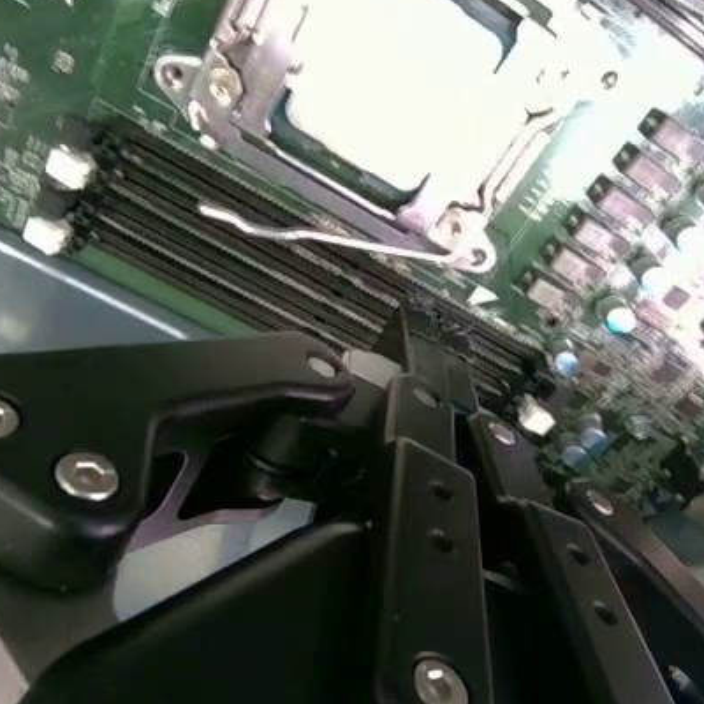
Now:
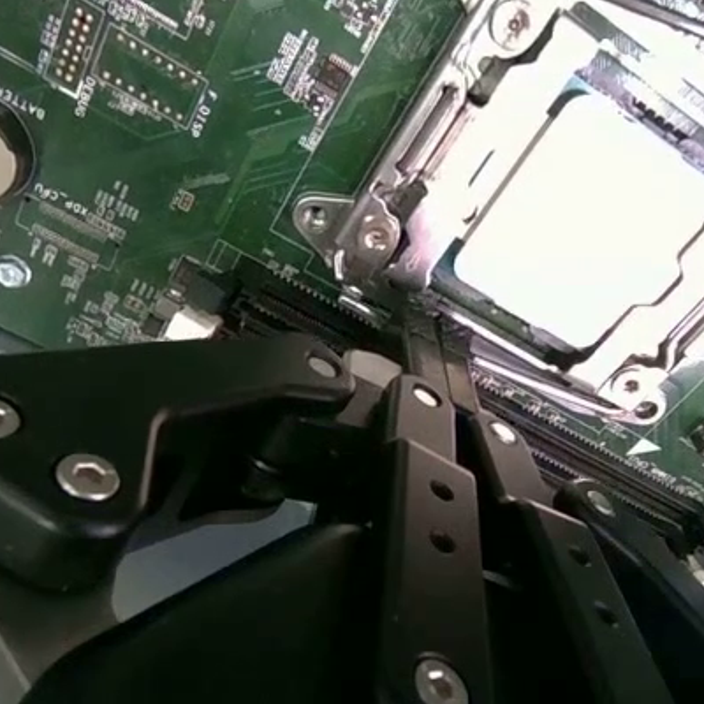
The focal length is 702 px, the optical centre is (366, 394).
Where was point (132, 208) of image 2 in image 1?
[21, 69]
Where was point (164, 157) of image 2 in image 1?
[44, 22]
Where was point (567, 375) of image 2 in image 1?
[401, 220]
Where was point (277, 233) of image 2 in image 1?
[143, 91]
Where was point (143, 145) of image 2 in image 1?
[26, 11]
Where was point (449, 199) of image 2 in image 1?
[276, 52]
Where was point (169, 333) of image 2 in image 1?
[49, 169]
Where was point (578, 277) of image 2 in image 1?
[392, 123]
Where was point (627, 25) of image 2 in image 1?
out of view
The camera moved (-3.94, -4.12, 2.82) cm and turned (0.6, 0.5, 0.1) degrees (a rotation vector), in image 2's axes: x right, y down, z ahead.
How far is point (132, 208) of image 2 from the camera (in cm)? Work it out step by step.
Same point in image 1: (21, 69)
Lens distortion: small
Corrected for the turn = (21, 69) rotated by (-0.6, -0.5, -0.1) degrees = (14, 77)
Parallax in y = 77 − 208 = -131 px
Pixels from centre = 77 − 394 = -317 px
Depth = (focal length × move down − pixels from centre × move ahead) / parallax = (702 × (-4.12) − (-317) × 2.82) / (-131) = (-2892.24 − (-893.94)) / (-131) = -1998.3 / (-131) = 15.3 cm
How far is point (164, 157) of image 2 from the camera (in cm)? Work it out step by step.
Same point in image 1: (44, 22)
Lens distortion: small
Corrected for the turn = (44, 22) rotated by (-0.6, -0.5, -0.1) degrees = (38, 30)
Parallax in y = 30 − 157 = -127 px
Pixels from centre = 30 − 394 = -364 px
Depth = (focal length × move down − pixels from centre × move ahead) / parallax = (702 × (-4.12) − (-364) × 2.82) / (-127) = (-2892.24 − (-1026.48)) / (-127) = -1865.76 / (-127) = 14.7 cm
